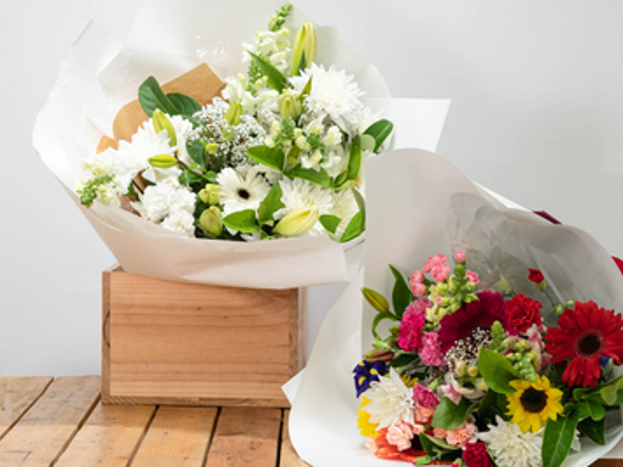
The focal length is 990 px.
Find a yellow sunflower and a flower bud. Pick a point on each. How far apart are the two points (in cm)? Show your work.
Yellow sunflower: at (534, 403), depth: about 111.9 cm
Flower bud: at (303, 49), depth: about 137.5 cm
Gap in the image plane: about 51.9 cm
Depth gap = 137.5 - 111.9 = 25.6 cm
Total distance = sqrt(gap in the image plane^2 + depth gap^2) = sqrt(51.9^2 + 25.6^2) = 57.9 cm
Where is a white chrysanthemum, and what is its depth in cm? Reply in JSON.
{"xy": [331, 95], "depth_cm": 131.7}
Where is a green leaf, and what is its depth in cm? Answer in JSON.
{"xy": [399, 292], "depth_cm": 125.1}
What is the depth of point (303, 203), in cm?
129.1
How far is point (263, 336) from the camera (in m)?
1.353
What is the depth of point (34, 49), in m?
1.640
